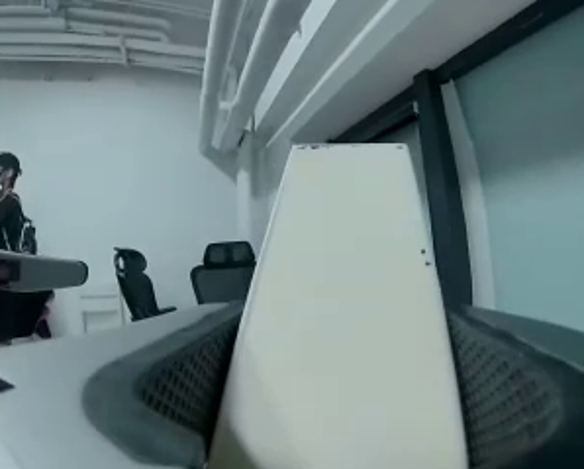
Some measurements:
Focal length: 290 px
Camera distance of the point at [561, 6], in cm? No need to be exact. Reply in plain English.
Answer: From the viewpoint of this photo, the point at [561, 6] is 44 cm away.
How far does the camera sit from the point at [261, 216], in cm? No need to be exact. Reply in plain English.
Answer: From the lens, the point at [261, 216] is about 247 cm away.
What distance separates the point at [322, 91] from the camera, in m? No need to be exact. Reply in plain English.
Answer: The point at [322, 91] has a depth from the camera of 1.31 m.
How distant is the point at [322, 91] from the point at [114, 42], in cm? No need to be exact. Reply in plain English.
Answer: A straight line from the point at [114, 42] to the point at [322, 91] would be 182 cm long.
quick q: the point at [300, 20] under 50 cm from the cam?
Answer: Nope.
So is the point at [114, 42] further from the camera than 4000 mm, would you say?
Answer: Nope.
